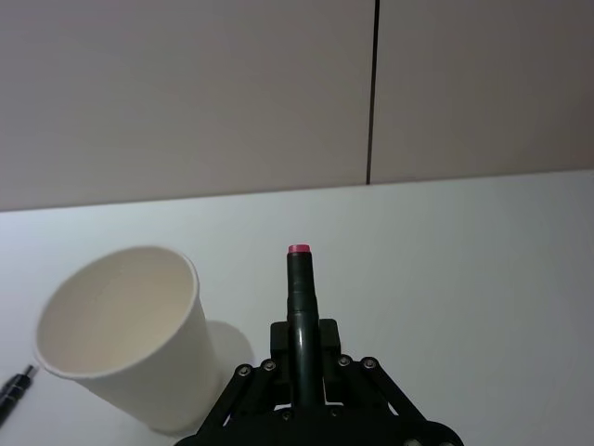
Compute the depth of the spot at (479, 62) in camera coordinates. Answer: The depth is 0.34 m.
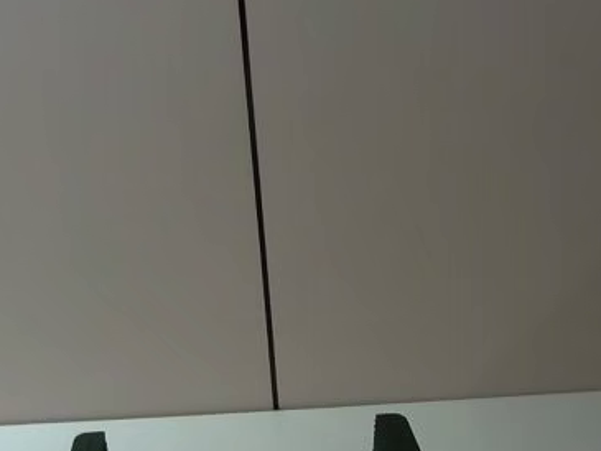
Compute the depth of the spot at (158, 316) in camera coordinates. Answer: The depth is 0.48 m.
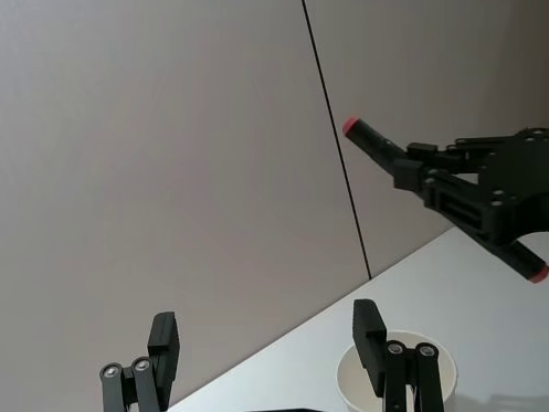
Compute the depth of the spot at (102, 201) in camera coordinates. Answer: The depth is 0.42 m.
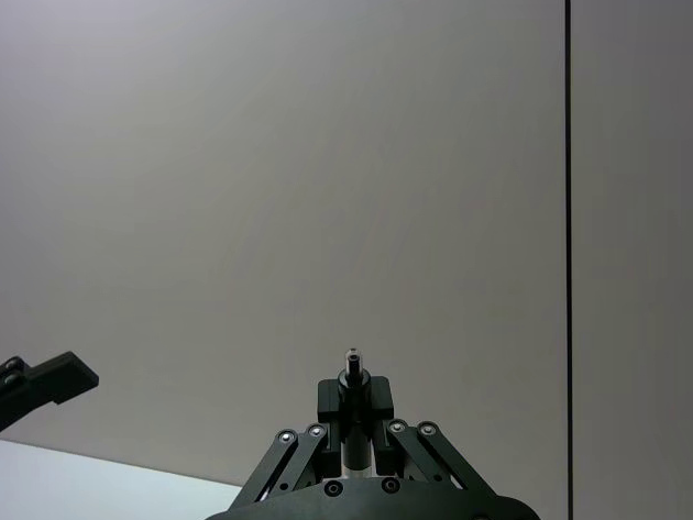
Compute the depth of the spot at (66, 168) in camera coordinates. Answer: The depth is 0.57 m.
